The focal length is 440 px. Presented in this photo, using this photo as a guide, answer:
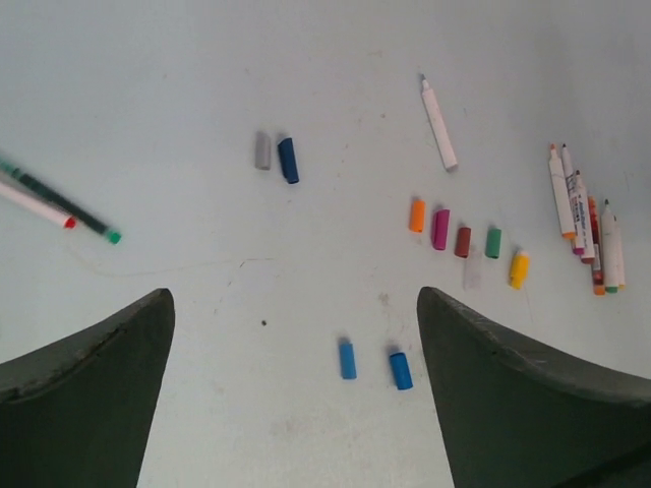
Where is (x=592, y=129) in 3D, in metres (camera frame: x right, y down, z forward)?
(0.331, -0.142, 0.557)

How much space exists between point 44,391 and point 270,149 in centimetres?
34.6

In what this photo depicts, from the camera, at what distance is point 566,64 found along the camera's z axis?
0.563 metres

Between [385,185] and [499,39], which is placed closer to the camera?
[385,185]

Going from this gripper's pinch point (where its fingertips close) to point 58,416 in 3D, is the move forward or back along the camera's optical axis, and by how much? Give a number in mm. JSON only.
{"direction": "back", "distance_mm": 75}

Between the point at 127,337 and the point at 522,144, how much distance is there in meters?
0.510

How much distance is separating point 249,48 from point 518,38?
33.9 centimetres

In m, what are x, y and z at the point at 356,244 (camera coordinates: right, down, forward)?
(0.029, 0.000, 0.417)

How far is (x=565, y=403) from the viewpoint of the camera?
0.227ft

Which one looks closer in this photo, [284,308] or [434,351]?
[434,351]

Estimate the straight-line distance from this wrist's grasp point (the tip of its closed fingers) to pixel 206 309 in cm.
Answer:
23.1

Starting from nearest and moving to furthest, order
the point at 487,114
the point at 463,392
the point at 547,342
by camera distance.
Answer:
the point at 463,392, the point at 547,342, the point at 487,114

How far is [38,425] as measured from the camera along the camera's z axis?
69mm

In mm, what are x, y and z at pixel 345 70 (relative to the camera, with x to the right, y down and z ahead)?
(20, -178, 450)

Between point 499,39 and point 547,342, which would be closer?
point 547,342

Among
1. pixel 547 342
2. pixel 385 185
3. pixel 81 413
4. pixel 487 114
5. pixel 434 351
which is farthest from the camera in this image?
pixel 487 114

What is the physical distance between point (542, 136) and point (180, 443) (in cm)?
50.2

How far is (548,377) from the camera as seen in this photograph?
77 mm

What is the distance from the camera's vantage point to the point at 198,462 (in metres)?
0.335

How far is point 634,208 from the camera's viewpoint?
0.556 metres

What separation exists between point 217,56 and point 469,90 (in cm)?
28.1

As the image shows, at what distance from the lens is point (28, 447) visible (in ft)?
0.217

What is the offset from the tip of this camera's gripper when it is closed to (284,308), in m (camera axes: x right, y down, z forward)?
(-0.026, 0.038, 0.232)

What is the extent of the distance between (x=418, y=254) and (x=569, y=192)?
21.4cm

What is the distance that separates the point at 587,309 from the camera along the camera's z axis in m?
0.500

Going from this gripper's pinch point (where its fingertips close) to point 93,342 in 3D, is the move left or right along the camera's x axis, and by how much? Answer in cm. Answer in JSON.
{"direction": "left", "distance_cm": 4.1}

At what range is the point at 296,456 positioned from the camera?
362 millimetres
